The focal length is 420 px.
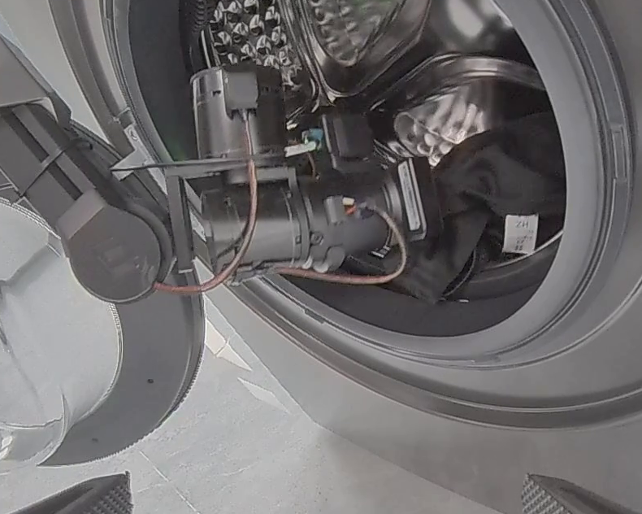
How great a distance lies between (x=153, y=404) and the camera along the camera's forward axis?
1.467 ft

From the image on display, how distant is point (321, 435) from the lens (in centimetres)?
65.7

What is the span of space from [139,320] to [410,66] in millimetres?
405

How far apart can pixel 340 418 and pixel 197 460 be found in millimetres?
362

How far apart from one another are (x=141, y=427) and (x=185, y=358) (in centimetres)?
12.2

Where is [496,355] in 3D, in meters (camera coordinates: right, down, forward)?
(0.105, 0.058, 0.238)

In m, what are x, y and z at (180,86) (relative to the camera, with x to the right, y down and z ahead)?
(-0.111, -0.135, 0.311)

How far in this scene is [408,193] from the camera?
270 millimetres

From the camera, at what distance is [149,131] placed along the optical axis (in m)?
0.310

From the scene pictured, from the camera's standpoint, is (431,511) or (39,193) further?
(431,511)

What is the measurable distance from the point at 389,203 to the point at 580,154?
14.5cm

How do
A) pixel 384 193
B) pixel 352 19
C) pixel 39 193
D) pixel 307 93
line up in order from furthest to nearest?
pixel 307 93 → pixel 352 19 → pixel 384 193 → pixel 39 193

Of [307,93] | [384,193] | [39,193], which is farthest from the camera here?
[307,93]

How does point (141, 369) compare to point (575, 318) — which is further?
point (141, 369)

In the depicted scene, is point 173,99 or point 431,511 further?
point 431,511

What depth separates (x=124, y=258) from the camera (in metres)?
0.225

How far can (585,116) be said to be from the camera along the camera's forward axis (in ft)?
0.395

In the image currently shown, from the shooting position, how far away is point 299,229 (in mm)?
241

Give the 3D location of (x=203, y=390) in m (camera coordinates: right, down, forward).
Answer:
(-0.259, 0.295, 0.888)

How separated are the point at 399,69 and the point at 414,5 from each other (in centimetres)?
8.5

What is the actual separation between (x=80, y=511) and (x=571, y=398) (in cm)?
25.2

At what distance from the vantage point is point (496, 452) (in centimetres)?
32.2

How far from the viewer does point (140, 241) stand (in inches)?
8.87
